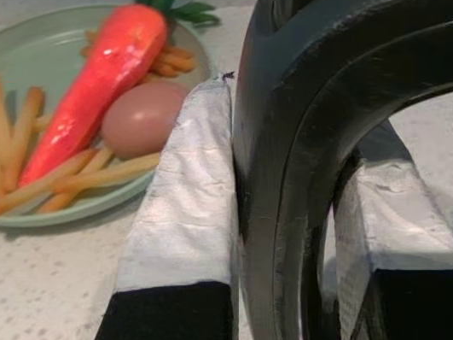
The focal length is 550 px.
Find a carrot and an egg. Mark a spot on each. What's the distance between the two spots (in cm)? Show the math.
Carrot: pixel (99, 82), depth ≈ 34.4 cm
Egg: pixel (141, 120), depth ≈ 31.9 cm
Gap across the image ≈ 3.8 cm
Depth gap = 34.4 − 31.9 = 2.5 cm
Distance = √(gap across the image² + depth gap²) = √(3.8² + 2.5²) = 4.5 cm
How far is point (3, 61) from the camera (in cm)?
40.9
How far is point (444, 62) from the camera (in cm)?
8.2
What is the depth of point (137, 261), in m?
0.08
